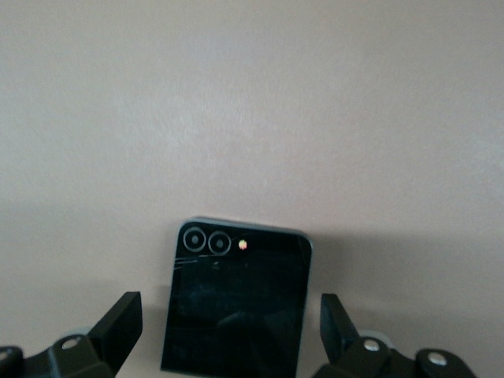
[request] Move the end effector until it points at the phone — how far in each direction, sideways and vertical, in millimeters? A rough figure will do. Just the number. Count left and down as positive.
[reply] -4, -10
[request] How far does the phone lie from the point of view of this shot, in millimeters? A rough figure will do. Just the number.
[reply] 164
